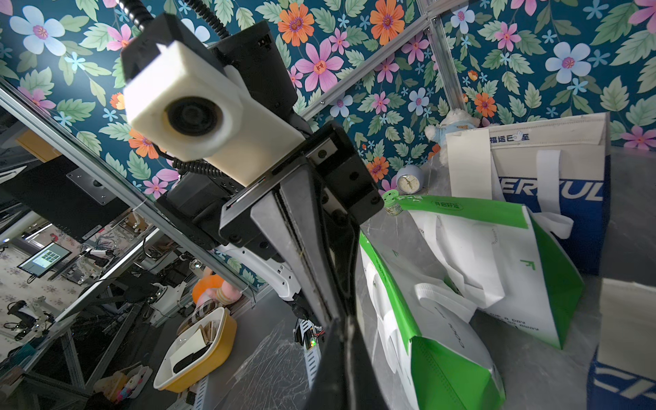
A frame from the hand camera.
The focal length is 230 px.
Q: Is the tool tip left of the white strip located at (470, 160)? Write 1 for yes and 0 for no.
A: 1
Q: Ignoring left-right and up-down, how far ahead of the fingers along the gripper's pointing direction is the white strip located at (470, 160) (cm)? Round it.
A: 32 centimeters.
